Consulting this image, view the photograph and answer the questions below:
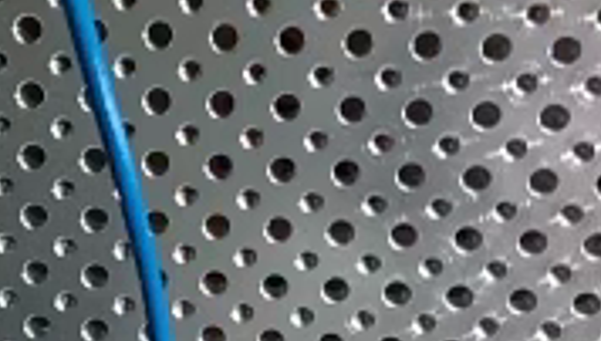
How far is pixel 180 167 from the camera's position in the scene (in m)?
0.323

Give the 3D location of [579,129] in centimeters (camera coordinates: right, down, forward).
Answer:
(8.4, -1.1, 32.4)

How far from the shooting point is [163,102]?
0.322m

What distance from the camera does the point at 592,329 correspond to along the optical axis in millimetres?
342

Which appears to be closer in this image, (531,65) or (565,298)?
(531,65)

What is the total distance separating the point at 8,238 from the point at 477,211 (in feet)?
0.503

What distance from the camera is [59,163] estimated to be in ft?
1.054

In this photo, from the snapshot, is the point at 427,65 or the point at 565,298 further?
the point at 565,298

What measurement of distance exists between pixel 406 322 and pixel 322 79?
0.085 m

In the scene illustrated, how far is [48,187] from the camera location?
0.324m

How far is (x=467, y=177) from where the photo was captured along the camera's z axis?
1.087ft

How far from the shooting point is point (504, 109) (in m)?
0.321

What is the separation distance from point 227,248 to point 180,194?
0.077 ft

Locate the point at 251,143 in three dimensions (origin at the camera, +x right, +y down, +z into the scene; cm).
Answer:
(-1.6, -0.9, 32.5)

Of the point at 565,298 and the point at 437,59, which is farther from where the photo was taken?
the point at 565,298

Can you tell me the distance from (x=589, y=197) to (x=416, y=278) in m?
0.058

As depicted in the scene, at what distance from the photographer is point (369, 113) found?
320mm
